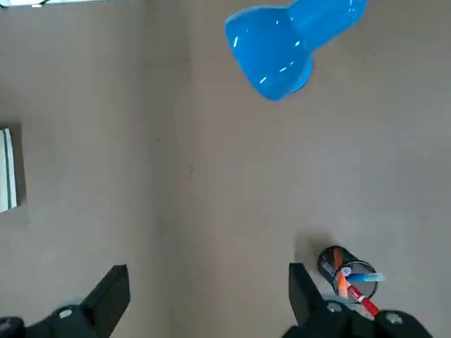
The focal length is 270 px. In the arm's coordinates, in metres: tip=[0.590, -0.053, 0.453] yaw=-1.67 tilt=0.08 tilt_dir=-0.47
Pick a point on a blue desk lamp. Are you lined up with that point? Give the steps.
Blue desk lamp: pixel (273, 39)
Where the gripper would land: (217, 186)
Offset right in the picture ≈ 0.060 m
Offset up in the picture ≈ 0.184 m
Picture right, in the arm's axes = (cos(yaw), sin(yaw)) = (cos(-1.67), sin(-1.67)) = (-0.099, -0.995)
Picture up, in the arm's axes = (-sin(yaw), cos(yaw)) = (0.995, -0.099)
Move = offset right × picture right + offset up × picture up = 0.060 × (-0.099, -0.995) + 0.184 × (0.995, -0.099) = (0.177, -0.078) m
Target = tip + move = (0.590, -0.053) + (0.177, -0.078) = (0.767, -0.131) m
Length of the move = √(0.177² + (-0.078)²) = 0.193 m
Lined up (within 0.02 m)? 0.193 ≥ 0.02, so no
